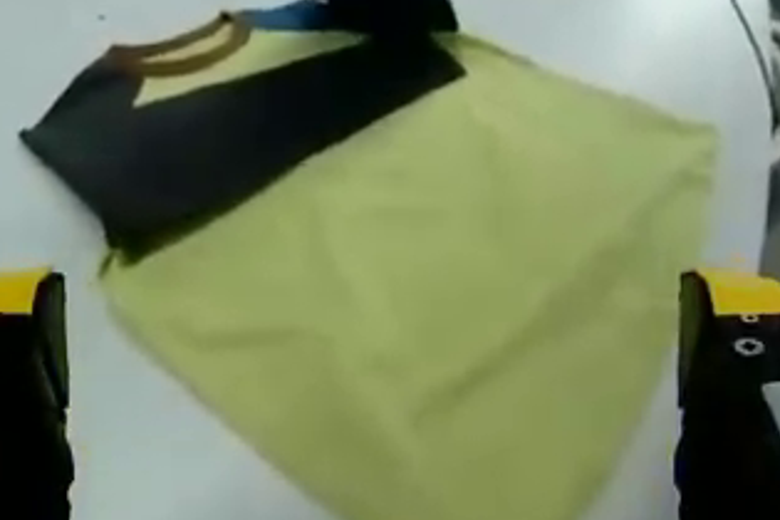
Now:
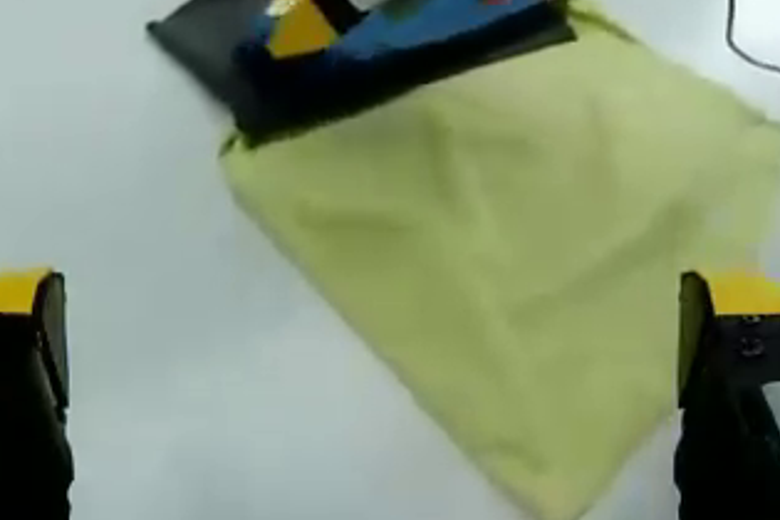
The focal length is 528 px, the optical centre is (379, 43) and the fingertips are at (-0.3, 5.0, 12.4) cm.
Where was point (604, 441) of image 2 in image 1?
out of view
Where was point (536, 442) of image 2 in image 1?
out of view
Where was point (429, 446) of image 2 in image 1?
out of view
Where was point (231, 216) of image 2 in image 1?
[117, 345]
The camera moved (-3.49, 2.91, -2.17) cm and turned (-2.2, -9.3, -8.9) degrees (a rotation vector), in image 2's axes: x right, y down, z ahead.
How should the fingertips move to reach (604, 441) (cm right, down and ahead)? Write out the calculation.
Match in image 1: out of view, so can't triangulate
Depth ≈ 14.5 cm
Right of the camera ≈ 8.7 cm
Down from the camera ≈ 15.3 cm
From the fingertips = (right, down, depth) - fingertips = (8.7, 15.3, 14.5) - (-0.3, 5.0, 12.4) = (9.0, 10.3, 2.1) cm
Between the fingers? no
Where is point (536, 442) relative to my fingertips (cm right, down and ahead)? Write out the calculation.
Match in image 1: out of view, so can't triangulate
Depth ≈ 14.7 cm
Right of the camera ≈ 5.8 cm
Down from the camera ≈ 14.7 cm
From the fingertips = (right, down, depth) - fingertips = (5.8, 14.7, 14.7) - (-0.3, 5.0, 12.4) = (6.1, 9.7, 2.3) cm
Between the fingers? no
